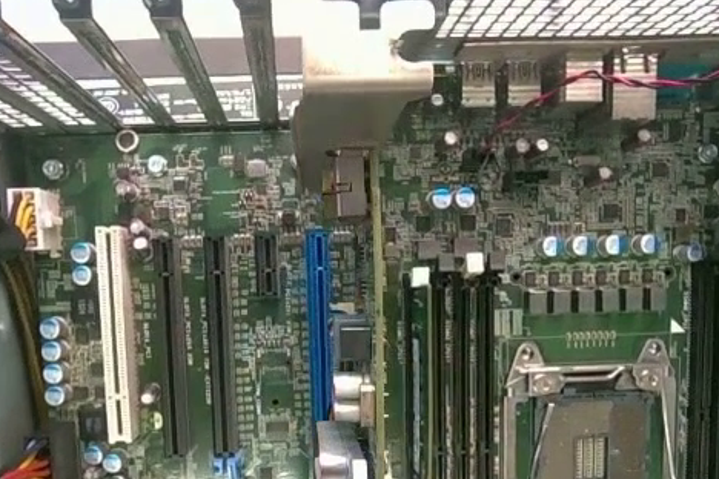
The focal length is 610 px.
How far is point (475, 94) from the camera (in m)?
0.23
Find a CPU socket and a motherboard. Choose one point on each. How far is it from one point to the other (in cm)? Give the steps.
CPU socket: at (586, 429), depth ≈ 25.9 cm
Motherboard: at (572, 260), depth ≈ 25.3 cm
Gap in the image plane ≈ 7.2 cm
Depth gap = 25.9 − 25.3 = 0.6 cm
Straight-line distance = √(gap in the image plane² + depth gap²) = √(7.2² + 0.6²) = 7.2 cm
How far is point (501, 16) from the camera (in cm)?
19.0
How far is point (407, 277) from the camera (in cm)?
25.0
